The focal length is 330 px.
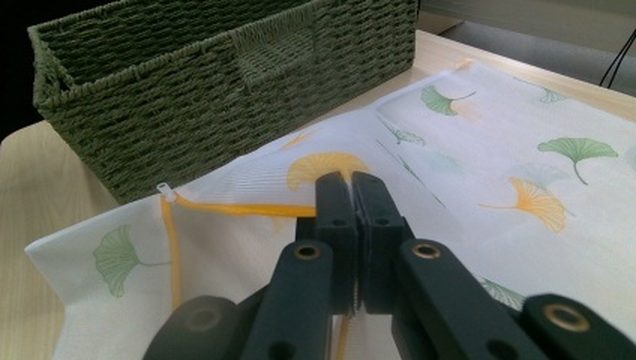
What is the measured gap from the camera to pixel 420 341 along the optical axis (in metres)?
0.06

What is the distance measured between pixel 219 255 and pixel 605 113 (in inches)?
14.71

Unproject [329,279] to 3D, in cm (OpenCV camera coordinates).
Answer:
(0.2, 1.9, 6.2)

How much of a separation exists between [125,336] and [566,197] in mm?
338

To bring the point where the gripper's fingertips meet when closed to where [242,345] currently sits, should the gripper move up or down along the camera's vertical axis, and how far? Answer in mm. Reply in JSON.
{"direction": "down", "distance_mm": 21}

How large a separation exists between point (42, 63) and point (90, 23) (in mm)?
148

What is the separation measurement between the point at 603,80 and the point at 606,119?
41.34 inches

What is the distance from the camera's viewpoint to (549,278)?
0.21 m

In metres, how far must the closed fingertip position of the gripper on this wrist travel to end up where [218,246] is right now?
0.17

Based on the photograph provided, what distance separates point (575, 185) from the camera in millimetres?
257

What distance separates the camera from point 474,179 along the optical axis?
0.906 ft

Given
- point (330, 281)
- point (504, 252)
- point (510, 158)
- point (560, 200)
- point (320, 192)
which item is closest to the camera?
point (330, 281)

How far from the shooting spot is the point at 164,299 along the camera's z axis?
234 millimetres

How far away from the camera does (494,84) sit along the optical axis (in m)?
0.36

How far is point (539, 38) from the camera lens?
1180 mm

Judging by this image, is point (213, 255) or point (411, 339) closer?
point (411, 339)

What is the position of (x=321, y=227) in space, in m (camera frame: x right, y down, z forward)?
(0.001, 0.011, 0.079)

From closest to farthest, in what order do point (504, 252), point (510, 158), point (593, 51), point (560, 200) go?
1. point (504, 252)
2. point (560, 200)
3. point (510, 158)
4. point (593, 51)

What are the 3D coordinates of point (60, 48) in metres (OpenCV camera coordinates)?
(-0.321, -0.164, 0.404)

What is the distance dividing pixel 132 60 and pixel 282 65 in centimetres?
27.1

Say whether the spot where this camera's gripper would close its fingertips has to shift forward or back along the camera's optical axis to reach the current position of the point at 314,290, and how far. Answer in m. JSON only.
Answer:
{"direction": "back", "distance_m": 0.054}

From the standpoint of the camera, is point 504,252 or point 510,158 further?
point 510,158

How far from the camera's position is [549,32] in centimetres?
114.4

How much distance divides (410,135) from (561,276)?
0.17 m

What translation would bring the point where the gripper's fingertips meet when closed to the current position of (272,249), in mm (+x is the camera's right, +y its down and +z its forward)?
(-42, 45, 127)

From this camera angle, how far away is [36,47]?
329 millimetres

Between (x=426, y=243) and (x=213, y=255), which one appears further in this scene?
(x=213, y=255)
